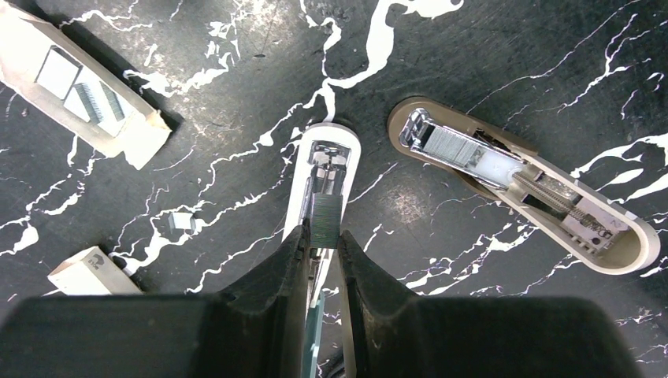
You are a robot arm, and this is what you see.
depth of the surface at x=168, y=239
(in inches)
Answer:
8.1 in
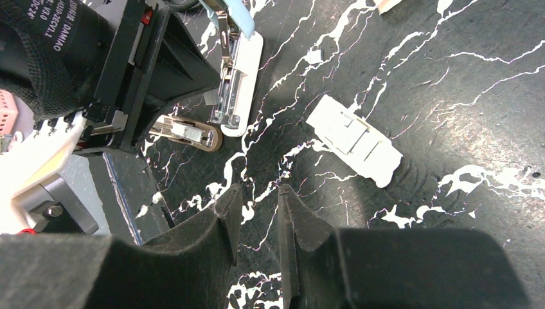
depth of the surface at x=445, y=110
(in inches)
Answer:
7.4 in
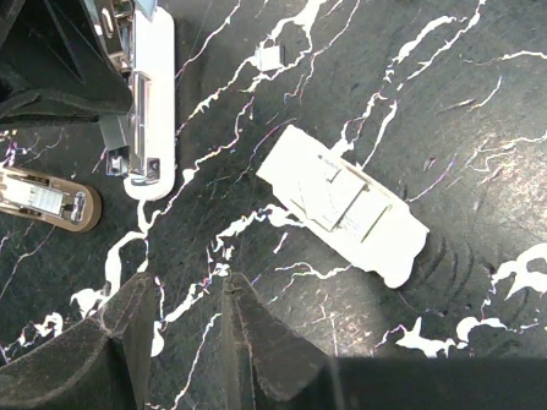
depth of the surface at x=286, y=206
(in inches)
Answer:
9.5 in
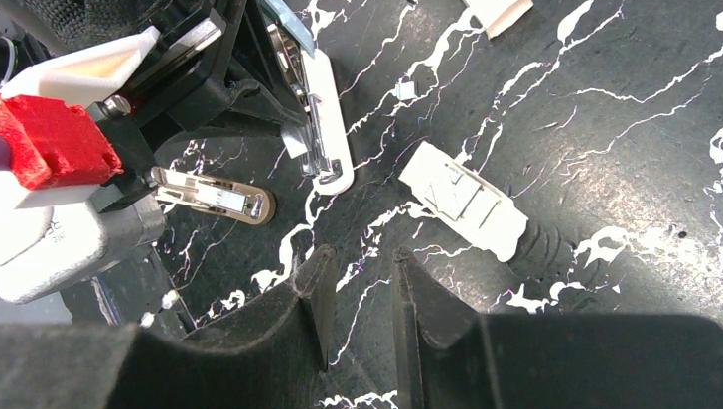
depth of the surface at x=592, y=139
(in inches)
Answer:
8.8 in
